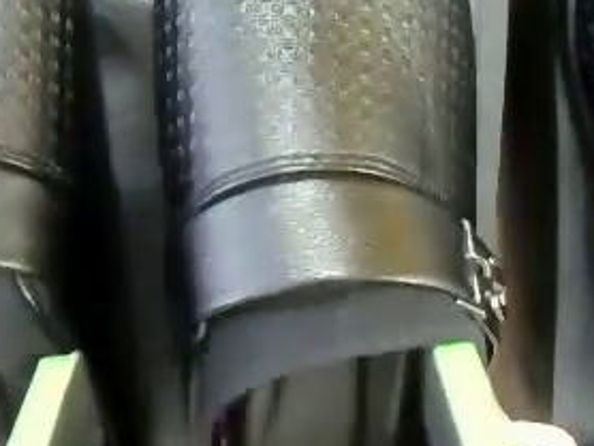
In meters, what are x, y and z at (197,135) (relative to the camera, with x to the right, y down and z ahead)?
(-0.018, -0.016, 0.141)

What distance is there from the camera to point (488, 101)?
232mm

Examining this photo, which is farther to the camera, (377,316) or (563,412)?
(563,412)

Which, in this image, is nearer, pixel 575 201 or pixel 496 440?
pixel 496 440

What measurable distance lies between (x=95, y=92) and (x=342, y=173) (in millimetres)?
94

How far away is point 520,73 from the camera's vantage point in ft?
0.851

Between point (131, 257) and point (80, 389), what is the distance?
90 mm

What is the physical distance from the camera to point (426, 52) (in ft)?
0.479

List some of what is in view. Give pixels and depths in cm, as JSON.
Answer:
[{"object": "inner shoe", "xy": [315, 129], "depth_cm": 13.3}]

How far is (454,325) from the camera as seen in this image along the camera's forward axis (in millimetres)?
125

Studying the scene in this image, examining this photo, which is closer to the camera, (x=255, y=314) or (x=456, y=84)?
(x=255, y=314)

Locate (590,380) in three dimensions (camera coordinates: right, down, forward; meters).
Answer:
(0.108, 0.059, 0.267)

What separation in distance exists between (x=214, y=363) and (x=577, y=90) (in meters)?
0.157

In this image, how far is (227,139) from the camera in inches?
5.36

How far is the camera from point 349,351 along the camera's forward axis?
12.1 centimetres

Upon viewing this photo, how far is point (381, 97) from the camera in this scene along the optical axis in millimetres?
138

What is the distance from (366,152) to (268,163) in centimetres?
1.7

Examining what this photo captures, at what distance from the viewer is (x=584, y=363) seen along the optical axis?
26.5cm
